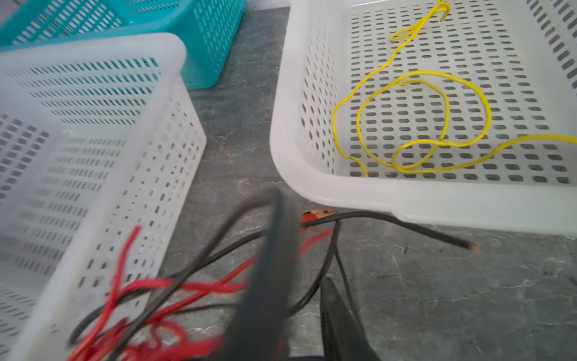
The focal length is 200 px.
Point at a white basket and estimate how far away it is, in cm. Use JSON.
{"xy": [103, 139], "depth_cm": 29.9}
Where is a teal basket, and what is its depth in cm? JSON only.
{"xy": [203, 21], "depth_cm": 23.8}
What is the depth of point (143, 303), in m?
0.181
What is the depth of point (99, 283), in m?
0.134
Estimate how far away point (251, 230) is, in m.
0.201
